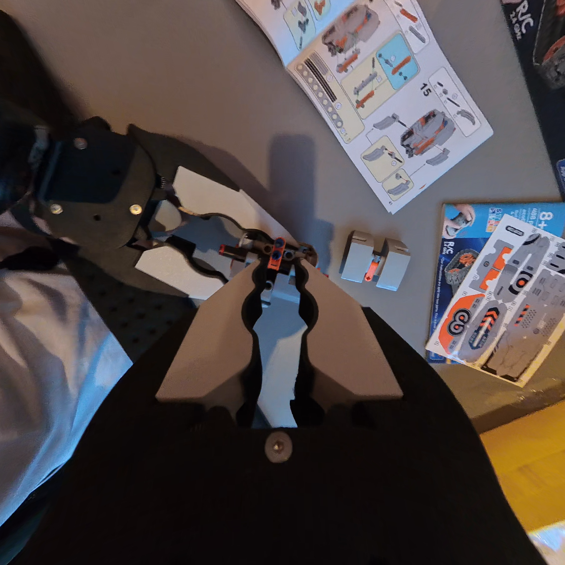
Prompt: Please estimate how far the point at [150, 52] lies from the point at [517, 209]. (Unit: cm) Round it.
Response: 41 cm

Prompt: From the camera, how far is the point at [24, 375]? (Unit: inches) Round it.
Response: 10 in

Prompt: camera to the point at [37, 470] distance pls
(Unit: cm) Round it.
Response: 25 cm

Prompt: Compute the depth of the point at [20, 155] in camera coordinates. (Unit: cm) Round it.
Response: 9 cm

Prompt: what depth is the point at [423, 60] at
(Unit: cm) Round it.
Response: 23 cm

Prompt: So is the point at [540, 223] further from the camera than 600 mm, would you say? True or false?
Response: False

